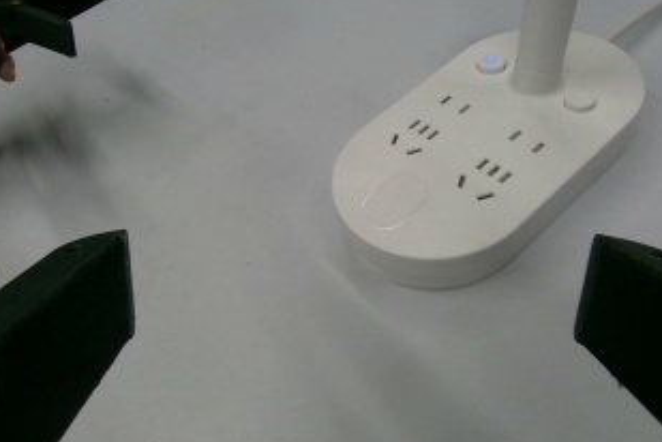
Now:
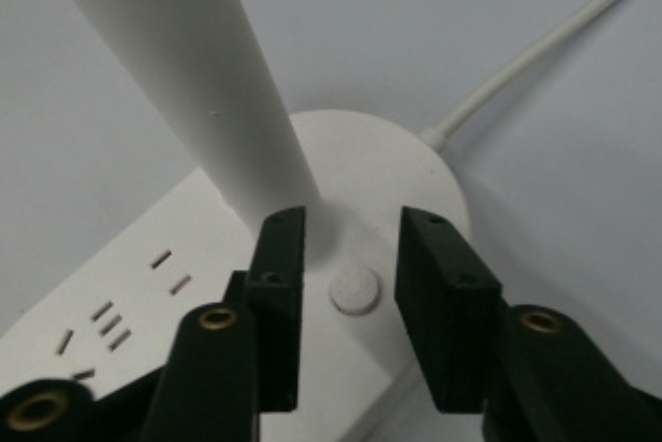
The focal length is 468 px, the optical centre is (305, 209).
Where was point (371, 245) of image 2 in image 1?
[584, 83]
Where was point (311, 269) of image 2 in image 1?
[547, 95]
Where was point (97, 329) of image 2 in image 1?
[415, 131]
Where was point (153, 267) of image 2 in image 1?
[442, 103]
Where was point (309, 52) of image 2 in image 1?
[486, 17]
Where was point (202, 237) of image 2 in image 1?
[470, 88]
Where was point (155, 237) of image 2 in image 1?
[437, 90]
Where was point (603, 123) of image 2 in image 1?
out of view
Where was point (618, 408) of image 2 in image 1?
on the gripper
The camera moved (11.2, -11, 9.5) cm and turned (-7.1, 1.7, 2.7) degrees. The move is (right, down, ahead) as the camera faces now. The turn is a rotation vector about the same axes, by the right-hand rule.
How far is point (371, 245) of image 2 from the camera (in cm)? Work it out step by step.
Same point in image 1: (584, 83)
Lens distortion: small
Without the rotation = (584, 83) rotated by (7.1, -1.7, -2.7) degrees = (569, 8)
Shift in y = 8 − 245 = -237 px
Pixels from centre = 8 − 209 = -201 px
Depth = (focal length × move down − pixels from centre × move ahead) / shift = (468 × (-11) − (-201) × 9.5) / (-237) = (-5148 − (-1909.5)) / (-237) = -3238.5 / (-237) = 13.7 cm
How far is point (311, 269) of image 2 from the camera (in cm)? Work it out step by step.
Same point in image 1: (547, 95)
Lens distortion: small
Without the rotation = (547, 95) rotated by (7.1, -1.7, -2.7) degrees = (532, 22)
Shift in y = 22 − 269 = -247 px
Pixels from centre = 22 − 209 = -187 px
Depth = (focal length × move down − pixels from centre × move ahead) / shift = (468 × (-11) − (-187) × 9.5) / (-247) = (-5148 − (-1776.5)) / (-247) = -3371.5 / (-247) = 13.6 cm
